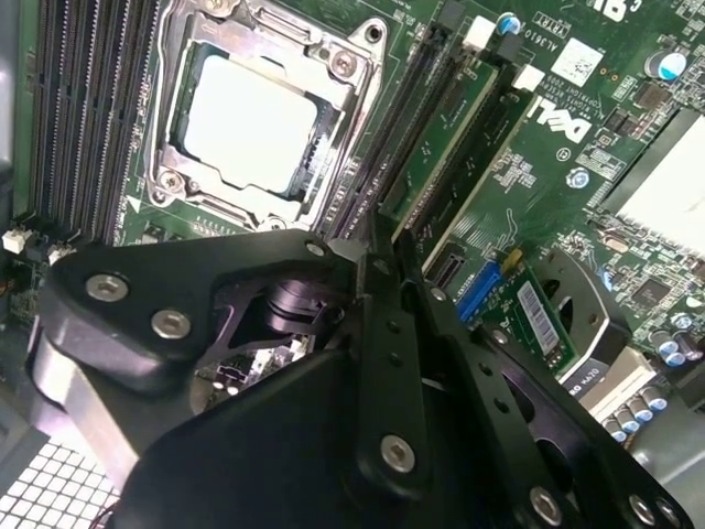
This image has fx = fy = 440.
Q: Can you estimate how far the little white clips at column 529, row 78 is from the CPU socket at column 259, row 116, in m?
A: ~0.092 meters
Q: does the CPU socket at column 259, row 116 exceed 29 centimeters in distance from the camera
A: nope
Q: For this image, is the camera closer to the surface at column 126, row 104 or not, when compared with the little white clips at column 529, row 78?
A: nope
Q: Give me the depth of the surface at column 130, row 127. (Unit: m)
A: ~0.171 meters
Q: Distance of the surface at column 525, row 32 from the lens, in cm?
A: ~14.4 centimeters
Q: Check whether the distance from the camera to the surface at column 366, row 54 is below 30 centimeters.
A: yep
